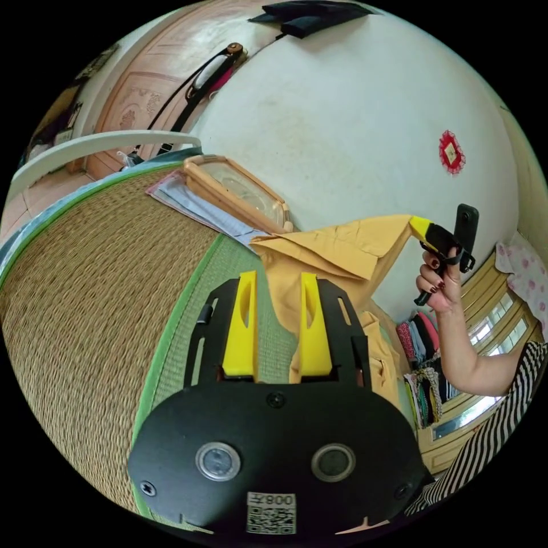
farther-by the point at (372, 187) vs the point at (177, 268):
528 millimeters
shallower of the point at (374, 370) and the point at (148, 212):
the point at (148, 212)
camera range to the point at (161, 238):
322 millimeters
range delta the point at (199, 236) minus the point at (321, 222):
-625 millimeters
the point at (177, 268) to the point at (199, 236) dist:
143 millimeters
